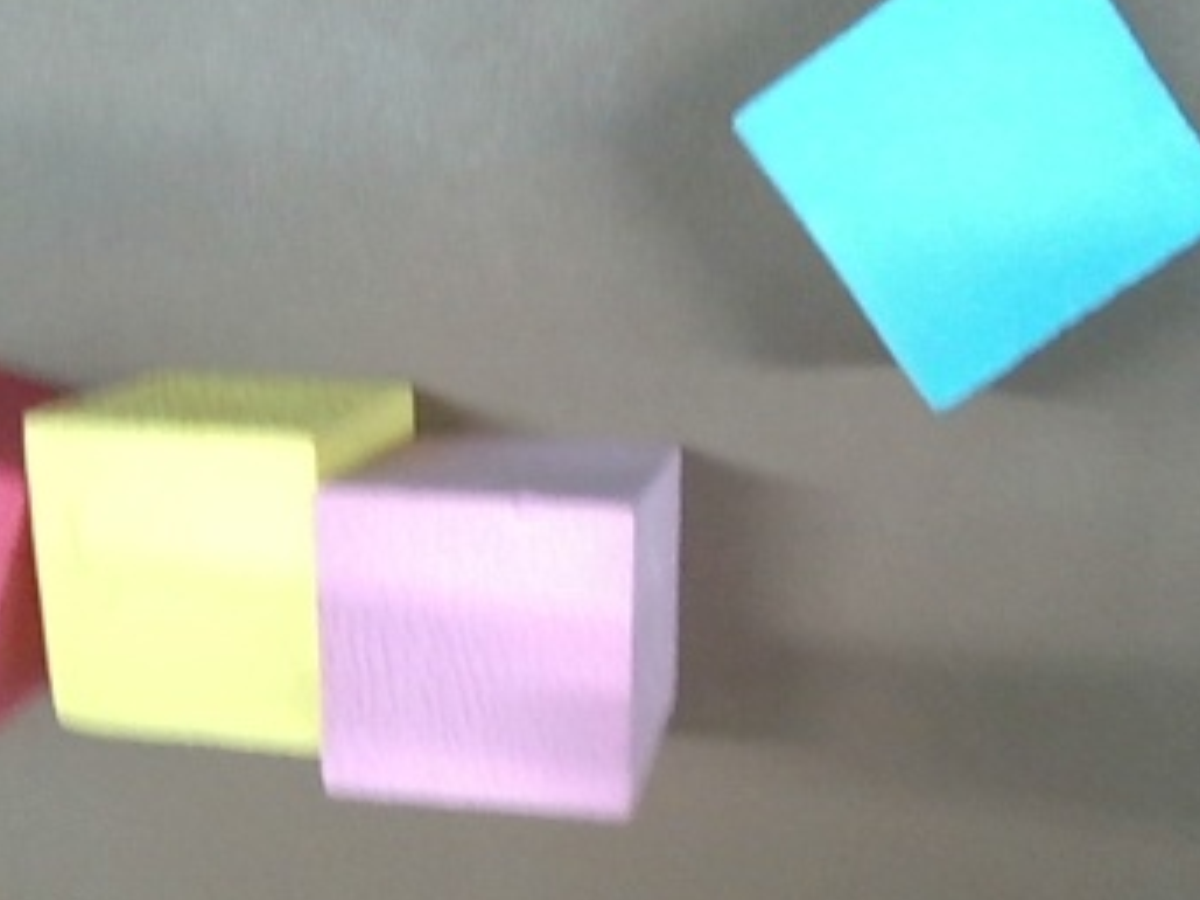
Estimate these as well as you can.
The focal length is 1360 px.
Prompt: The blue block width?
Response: 6.0 centimetres.

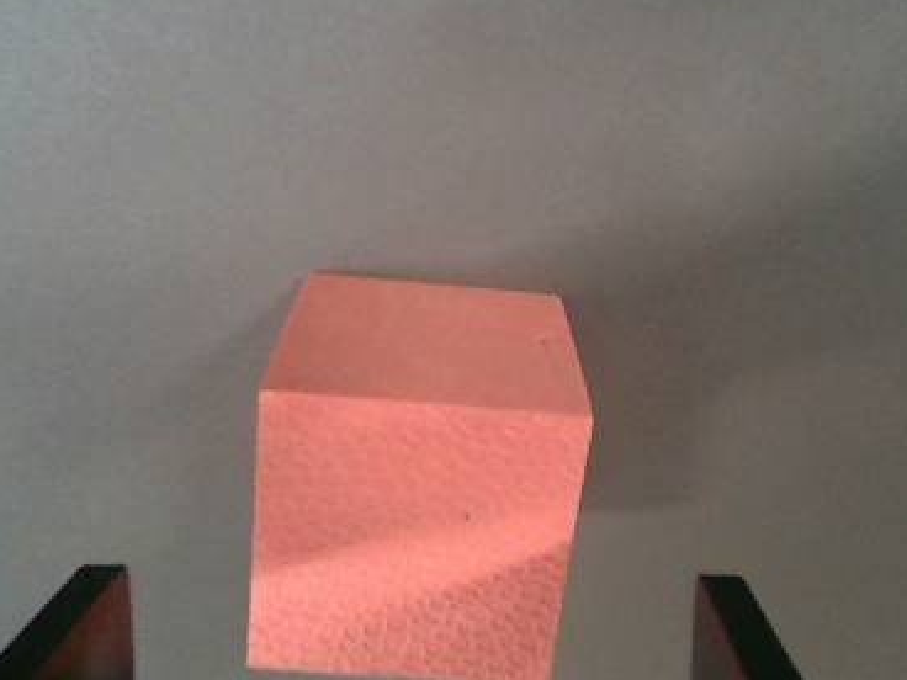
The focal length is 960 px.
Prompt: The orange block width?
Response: 5.9 centimetres.

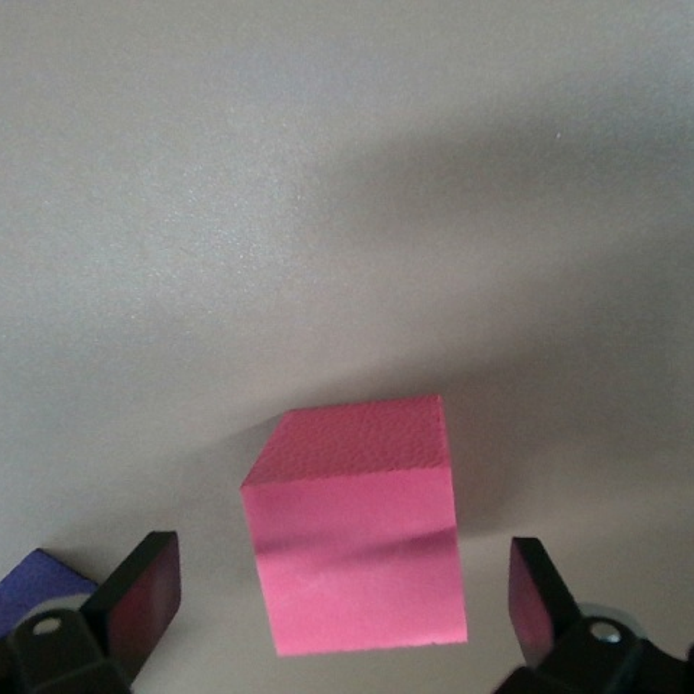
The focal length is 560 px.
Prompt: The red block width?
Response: 6.0 centimetres.

